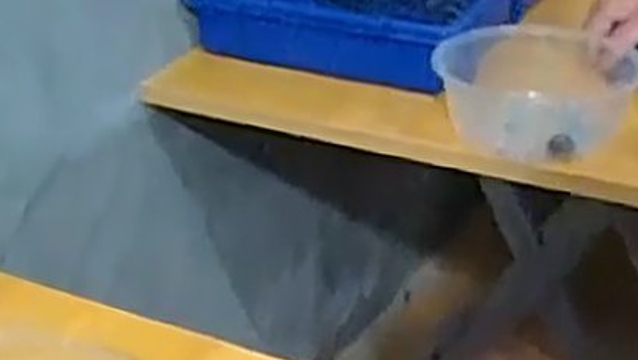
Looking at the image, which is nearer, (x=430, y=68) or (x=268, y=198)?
(x=430, y=68)

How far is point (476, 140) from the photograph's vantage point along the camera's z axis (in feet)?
2.716

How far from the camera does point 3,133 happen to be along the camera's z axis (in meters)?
0.810

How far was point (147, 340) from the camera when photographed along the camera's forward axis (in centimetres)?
61.4

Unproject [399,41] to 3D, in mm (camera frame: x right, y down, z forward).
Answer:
(59, -103, 884)

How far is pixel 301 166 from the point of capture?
1178mm

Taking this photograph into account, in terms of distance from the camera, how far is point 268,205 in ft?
3.813

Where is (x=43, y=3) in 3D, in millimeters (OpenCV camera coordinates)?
(-202, -129, 849)

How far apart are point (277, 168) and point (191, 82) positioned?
0.272 metres

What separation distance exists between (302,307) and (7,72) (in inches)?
20.84

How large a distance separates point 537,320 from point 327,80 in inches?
14.95

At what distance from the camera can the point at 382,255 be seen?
1325 millimetres

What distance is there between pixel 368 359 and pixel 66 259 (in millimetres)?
531

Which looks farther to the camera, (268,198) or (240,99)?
(268,198)

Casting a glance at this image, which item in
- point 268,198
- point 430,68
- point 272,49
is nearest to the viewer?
point 430,68

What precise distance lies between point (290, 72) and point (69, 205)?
203 millimetres

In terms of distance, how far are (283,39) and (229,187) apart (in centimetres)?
22.1

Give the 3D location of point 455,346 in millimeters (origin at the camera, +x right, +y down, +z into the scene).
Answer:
(144, 177, 1242)

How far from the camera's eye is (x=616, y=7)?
37.39 inches

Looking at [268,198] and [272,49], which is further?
[268,198]

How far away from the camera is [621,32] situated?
0.939 meters

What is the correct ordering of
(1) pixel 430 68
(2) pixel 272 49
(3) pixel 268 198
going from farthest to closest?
(3) pixel 268 198, (2) pixel 272 49, (1) pixel 430 68

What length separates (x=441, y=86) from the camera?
87.1cm
